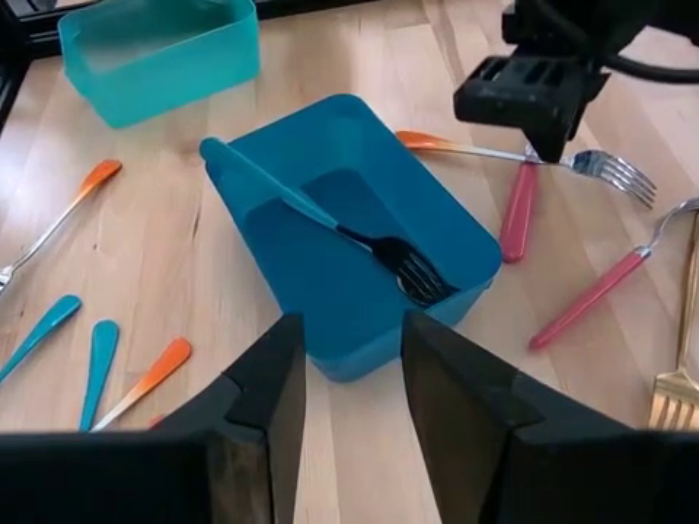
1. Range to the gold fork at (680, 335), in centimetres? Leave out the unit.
31.2
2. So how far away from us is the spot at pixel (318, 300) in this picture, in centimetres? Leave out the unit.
33.9
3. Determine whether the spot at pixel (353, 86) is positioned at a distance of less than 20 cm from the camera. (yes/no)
No
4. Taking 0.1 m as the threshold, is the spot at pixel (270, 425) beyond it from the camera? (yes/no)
No
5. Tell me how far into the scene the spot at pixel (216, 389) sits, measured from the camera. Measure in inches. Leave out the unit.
2.7
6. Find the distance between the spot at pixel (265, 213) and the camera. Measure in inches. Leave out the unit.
15.1
